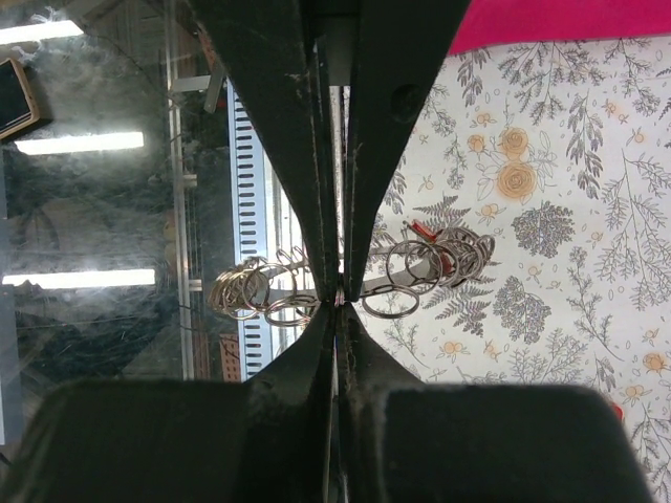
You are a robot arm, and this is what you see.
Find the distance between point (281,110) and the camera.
The distance from the camera to point (281,110) is 9.1 cm.
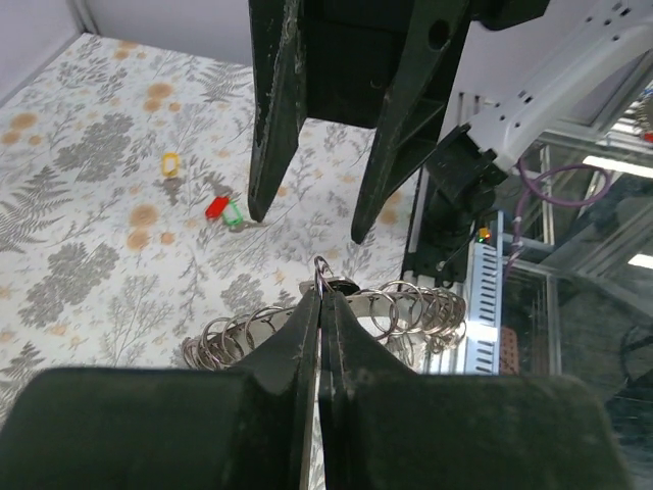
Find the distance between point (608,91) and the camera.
The distance from the camera to point (608,91) is 66.5 cm.
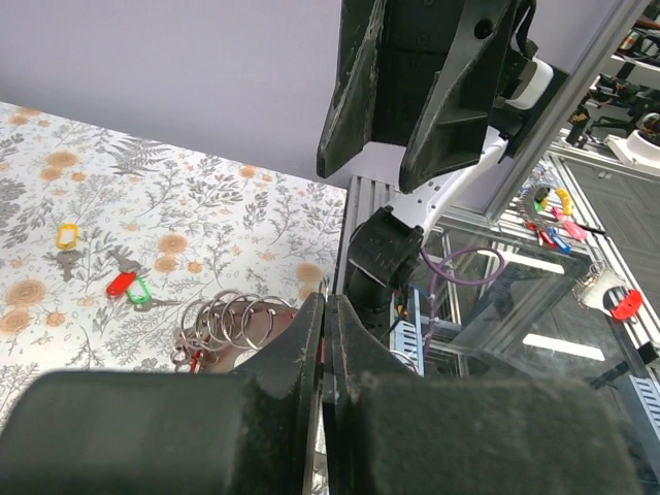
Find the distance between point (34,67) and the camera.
The distance from the camera to point (34,67) is 72.7 cm.
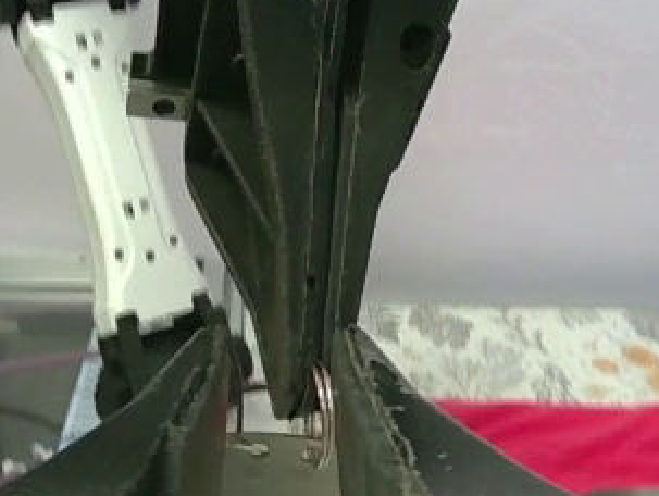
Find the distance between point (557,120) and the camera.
The distance from the camera to point (557,120) is 79.4 cm.
